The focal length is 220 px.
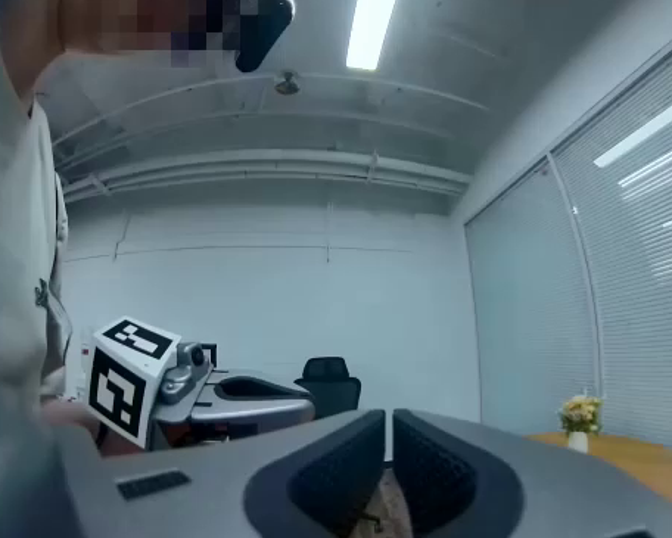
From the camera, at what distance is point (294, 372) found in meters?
1.800

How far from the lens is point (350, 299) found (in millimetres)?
2006

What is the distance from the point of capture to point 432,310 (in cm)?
194.4

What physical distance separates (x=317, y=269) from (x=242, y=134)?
74.95 inches

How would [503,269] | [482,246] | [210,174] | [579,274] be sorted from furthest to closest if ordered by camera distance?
[210,174], [482,246], [503,269], [579,274]

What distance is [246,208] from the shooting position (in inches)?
92.20

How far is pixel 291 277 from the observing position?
2085 millimetres

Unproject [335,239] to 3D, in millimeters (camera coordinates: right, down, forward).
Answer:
(-10, -290, 2219)

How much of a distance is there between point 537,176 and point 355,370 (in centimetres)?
206.5

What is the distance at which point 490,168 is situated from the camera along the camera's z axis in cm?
159.0

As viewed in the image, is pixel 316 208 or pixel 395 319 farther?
pixel 316 208

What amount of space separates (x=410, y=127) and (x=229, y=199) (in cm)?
201.1

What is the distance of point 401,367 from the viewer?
1.773m

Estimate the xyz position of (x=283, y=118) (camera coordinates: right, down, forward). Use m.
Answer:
(-0.695, -1.831, 2.563)

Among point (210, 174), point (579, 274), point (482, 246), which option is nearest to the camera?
point (579, 274)

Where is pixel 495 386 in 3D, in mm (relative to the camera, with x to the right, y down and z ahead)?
(1259, 942, 1328)

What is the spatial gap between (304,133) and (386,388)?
9.320 feet

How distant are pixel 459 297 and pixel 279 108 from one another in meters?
2.590

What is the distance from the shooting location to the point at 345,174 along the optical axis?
79.35 inches

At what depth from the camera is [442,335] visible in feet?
6.077

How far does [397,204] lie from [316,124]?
1386mm

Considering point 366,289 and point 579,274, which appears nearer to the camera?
point 579,274

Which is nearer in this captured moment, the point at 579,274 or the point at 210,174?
the point at 579,274
